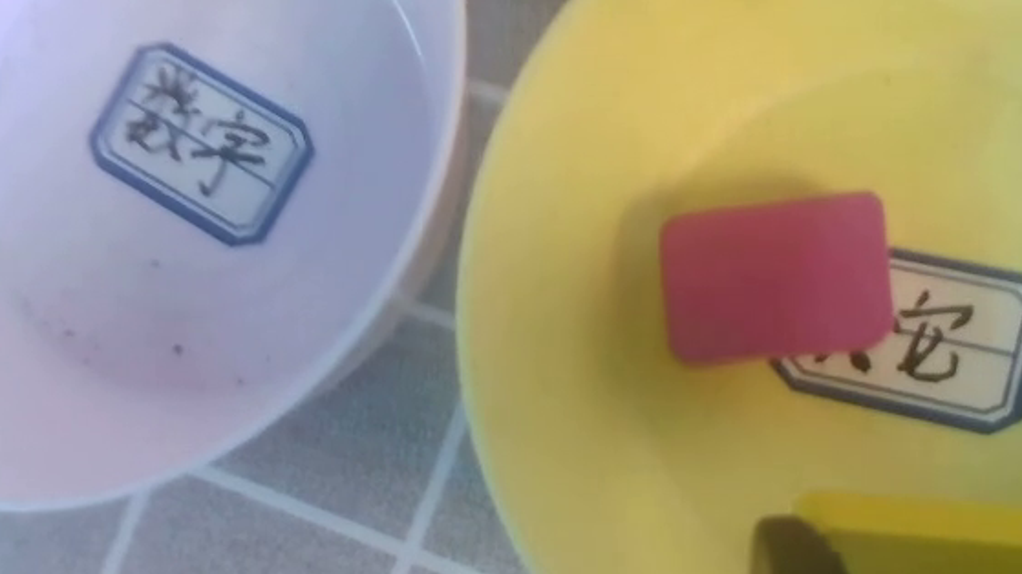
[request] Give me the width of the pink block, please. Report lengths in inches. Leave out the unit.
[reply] 0.9
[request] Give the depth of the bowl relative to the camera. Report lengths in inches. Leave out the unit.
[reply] 6.2
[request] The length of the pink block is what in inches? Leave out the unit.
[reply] 1.3
